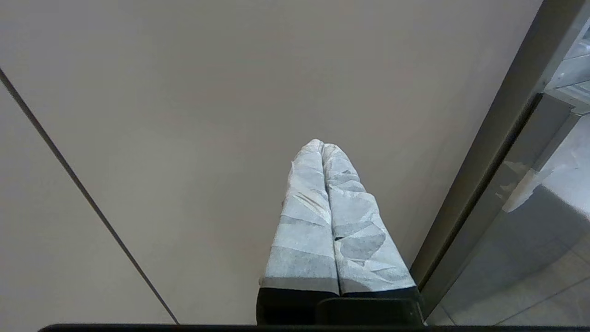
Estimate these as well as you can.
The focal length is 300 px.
- Estimate depth: the spot at pixel <374, 171>.
A: 0.651 meters B: 0.992 meters C: 0.427 meters
- C
- Estimate depth: the cabinet door seen at <207, 115>.
A: 1.186 meters B: 0.277 meters C: 0.573 meters
- B
- Estimate depth: the spot at pixel <396, 222>.
A: 0.152 meters B: 0.569 meters C: 0.078 meters D: 0.294 meters
- B
- Estimate depth: the spot at pixel <30, 295>.
A: 0.231 meters B: 0.161 meters C: 0.330 meters D: 0.473 meters
- C
